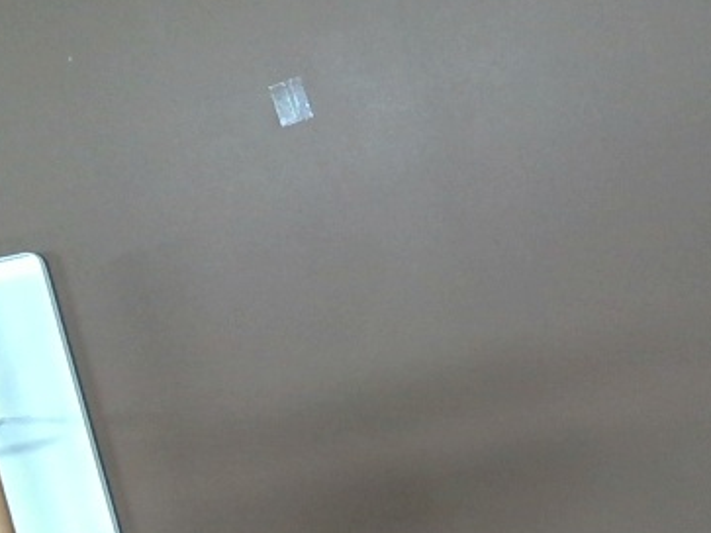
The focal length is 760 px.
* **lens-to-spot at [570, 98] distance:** 55.5cm
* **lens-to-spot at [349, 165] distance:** 56.5cm
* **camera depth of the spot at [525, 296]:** 56.3cm
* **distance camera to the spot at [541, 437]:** 56.8cm
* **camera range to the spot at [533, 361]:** 56.5cm
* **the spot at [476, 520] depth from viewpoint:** 57.3cm
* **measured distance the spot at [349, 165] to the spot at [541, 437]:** 25.1cm
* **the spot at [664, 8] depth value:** 54.9cm
